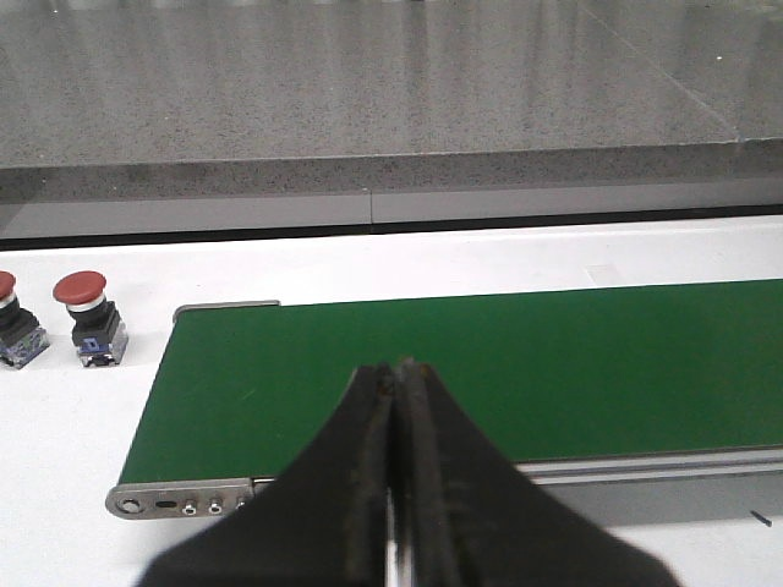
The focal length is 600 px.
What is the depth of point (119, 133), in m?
0.65
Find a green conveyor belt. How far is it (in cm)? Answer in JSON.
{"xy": [662, 367], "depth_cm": 39.8}
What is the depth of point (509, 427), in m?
0.36
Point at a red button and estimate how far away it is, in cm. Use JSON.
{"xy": [80, 287], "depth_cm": 47.2}
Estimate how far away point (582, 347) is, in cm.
41.6
